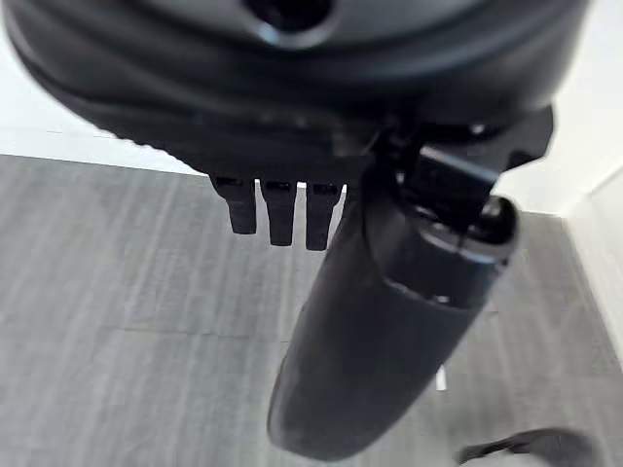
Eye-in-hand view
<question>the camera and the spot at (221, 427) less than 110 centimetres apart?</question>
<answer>Yes.</answer>
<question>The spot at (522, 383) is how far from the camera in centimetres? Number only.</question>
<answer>64.7</answer>
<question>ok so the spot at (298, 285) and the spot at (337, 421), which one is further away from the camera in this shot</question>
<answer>spot at (298, 285)</answer>
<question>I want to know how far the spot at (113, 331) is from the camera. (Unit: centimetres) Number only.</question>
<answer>63.2</answer>
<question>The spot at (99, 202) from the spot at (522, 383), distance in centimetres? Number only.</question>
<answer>112.1</answer>
